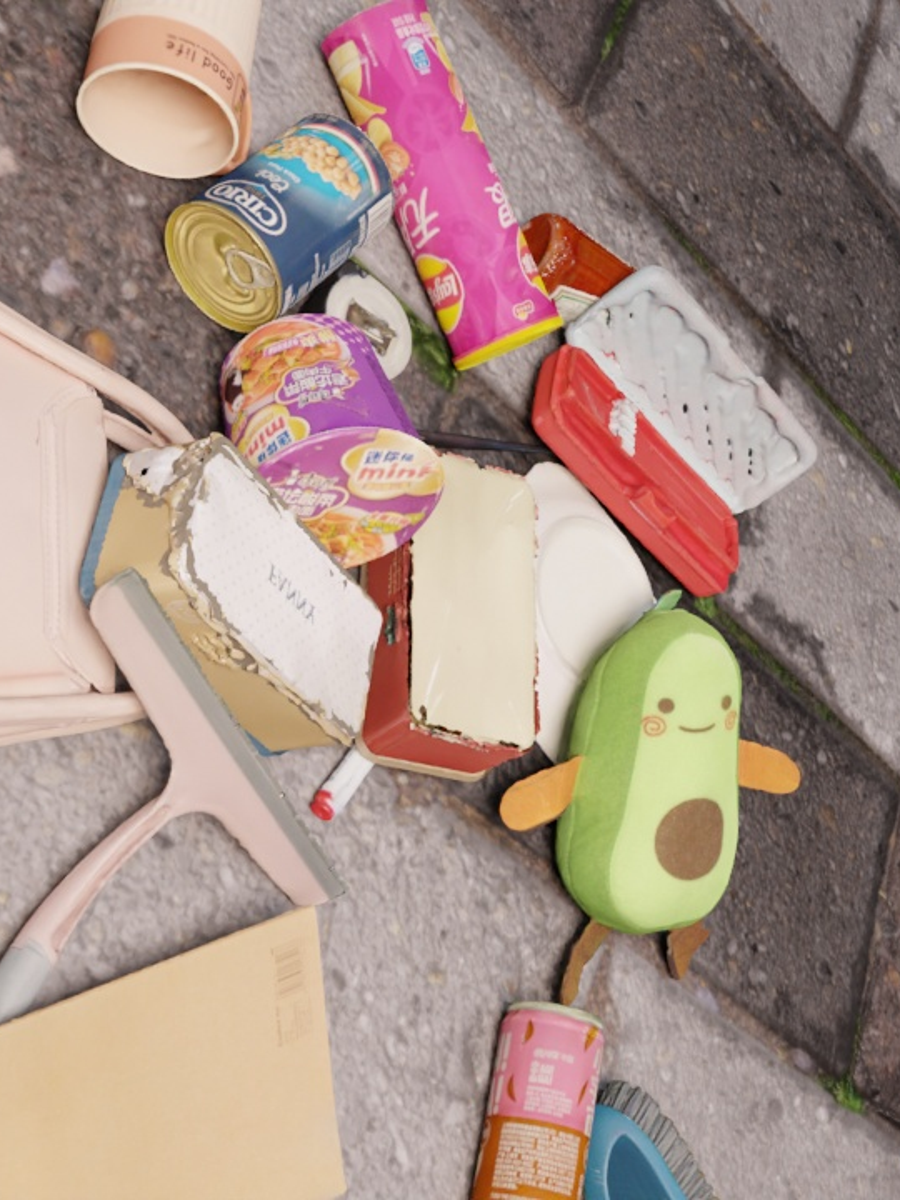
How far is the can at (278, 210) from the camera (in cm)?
82.4
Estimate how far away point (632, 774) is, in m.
0.860
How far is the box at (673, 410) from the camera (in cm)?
100.0
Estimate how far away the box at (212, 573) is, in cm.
72.9
